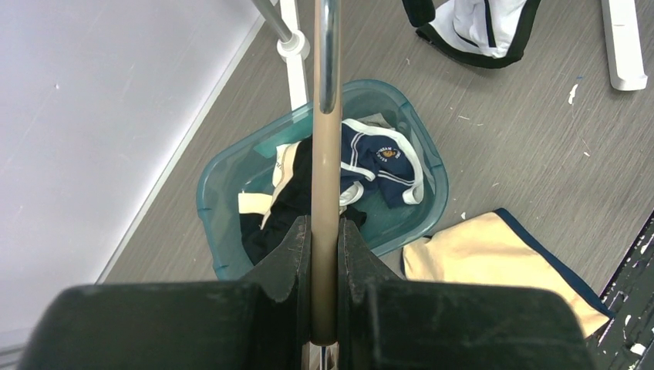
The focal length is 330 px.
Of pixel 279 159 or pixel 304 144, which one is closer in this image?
pixel 304 144

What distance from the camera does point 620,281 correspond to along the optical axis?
1.381 feet

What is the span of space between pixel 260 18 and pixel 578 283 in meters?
0.705

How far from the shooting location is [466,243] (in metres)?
0.453

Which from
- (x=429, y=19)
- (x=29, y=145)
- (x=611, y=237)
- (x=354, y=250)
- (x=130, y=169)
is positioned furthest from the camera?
(x=130, y=169)

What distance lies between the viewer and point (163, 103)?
615mm

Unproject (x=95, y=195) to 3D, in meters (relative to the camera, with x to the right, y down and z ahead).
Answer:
(-0.419, 0.015, 0.598)

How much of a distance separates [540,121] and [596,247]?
0.617 feet

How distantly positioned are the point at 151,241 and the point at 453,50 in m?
0.648

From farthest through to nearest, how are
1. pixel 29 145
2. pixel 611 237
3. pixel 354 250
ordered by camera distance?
pixel 29 145
pixel 611 237
pixel 354 250

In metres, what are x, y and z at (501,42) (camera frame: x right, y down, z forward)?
(0.226, -0.187, 0.425)

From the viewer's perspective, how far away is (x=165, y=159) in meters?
0.676

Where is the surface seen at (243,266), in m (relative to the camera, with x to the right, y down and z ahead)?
(-0.135, 0.129, 0.541)

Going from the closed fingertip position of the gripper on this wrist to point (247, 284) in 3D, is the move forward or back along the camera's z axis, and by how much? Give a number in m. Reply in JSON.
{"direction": "back", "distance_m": 0.109}

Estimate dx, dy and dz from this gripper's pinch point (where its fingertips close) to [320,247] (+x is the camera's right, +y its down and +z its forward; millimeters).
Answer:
(0, 3, -31)

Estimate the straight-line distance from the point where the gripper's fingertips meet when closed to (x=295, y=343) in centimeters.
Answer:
7.5

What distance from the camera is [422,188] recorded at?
486 mm

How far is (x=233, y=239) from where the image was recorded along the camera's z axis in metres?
0.548

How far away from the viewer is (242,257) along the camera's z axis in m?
0.548

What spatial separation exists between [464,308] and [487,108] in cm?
55.0

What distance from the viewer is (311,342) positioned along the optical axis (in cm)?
11.0

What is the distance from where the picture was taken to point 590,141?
46.1 centimetres

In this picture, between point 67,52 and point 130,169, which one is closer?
point 67,52

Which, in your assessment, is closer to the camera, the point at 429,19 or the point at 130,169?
the point at 429,19

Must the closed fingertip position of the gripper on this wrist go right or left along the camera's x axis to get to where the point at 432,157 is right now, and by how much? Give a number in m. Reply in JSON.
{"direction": "right", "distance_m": 0.142}

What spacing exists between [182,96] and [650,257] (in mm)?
771
